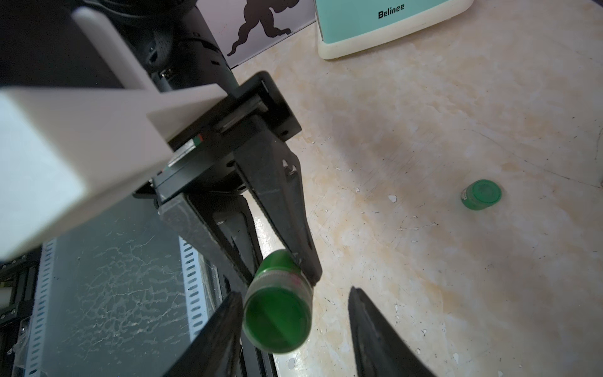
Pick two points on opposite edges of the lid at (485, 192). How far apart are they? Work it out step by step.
Real size ≈ 3.0 cm
Edge pixels: (482, 202), (490, 181)
Apparent size = sqrt((490 - 482)^2 + (202 - 181)^2) = 22 px
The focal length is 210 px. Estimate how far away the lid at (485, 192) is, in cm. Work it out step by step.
Distance = focal length * real size / apparent size = 210 * 3.0 / 22 = 28.6 cm
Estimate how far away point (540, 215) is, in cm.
28.5
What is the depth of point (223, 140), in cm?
10.5
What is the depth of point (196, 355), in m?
0.062
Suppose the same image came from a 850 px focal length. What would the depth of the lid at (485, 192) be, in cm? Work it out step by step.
Distance = focal length * real size / apparent size = 850 * 3.0 / 22 = 115.9 cm
